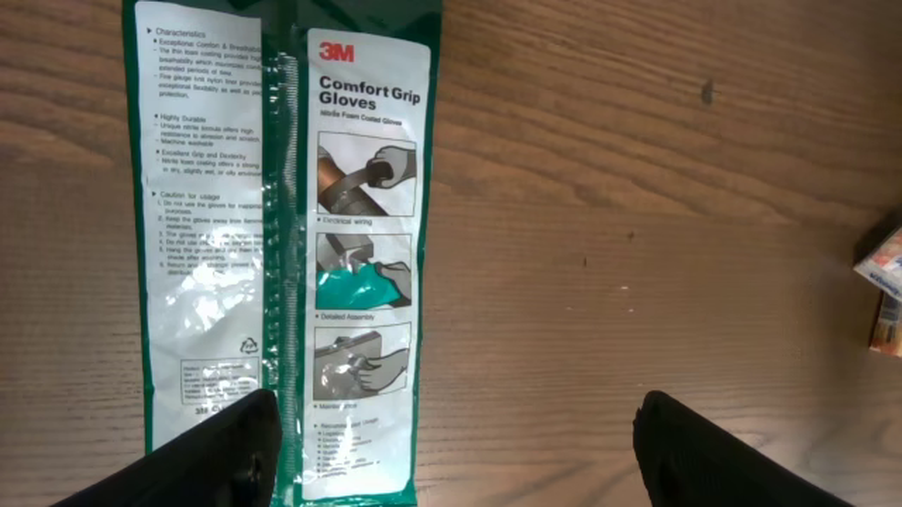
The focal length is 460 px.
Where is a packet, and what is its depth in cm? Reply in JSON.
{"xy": [283, 86], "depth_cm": 20.6}
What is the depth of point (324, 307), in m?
0.227
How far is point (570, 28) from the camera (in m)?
0.266
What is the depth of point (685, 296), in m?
0.330
